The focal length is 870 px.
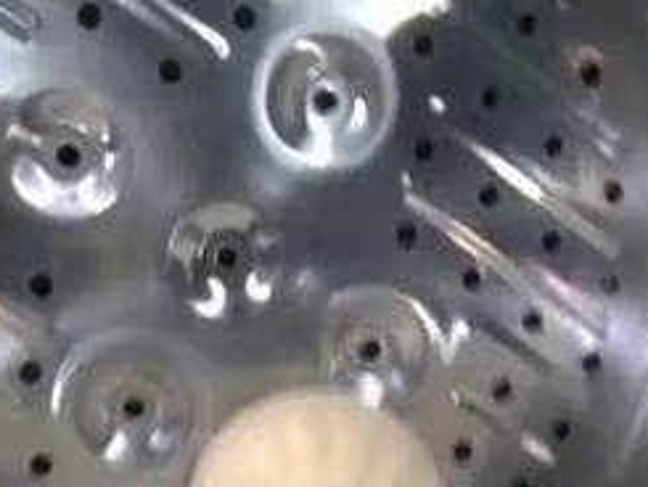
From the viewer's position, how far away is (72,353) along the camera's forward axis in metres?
0.246

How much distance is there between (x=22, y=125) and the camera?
0.781ft

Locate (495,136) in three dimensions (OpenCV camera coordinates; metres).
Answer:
(0.050, -0.031, 0.262)

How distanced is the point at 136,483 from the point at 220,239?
0.251 feet

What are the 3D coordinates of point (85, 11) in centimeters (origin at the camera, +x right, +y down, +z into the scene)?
(-6.3, -6.0, 23.9)

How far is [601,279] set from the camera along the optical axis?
271 mm

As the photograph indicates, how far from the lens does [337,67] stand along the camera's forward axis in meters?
0.252

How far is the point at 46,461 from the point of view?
9.88 inches

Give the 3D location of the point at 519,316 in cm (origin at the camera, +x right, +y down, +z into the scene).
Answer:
(6.0, 2.3, 26.8)

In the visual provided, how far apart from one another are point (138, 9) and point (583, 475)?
0.193 metres

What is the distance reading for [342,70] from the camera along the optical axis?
25.2 cm

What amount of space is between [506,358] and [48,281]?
0.138m

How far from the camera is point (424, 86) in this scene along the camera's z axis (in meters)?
0.257

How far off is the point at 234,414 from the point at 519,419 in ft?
0.294

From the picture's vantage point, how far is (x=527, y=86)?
26.2cm

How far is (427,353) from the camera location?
0.264 m

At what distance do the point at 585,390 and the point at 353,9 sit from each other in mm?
135

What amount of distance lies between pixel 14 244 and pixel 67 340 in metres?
0.030

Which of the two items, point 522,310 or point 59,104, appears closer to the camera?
point 59,104
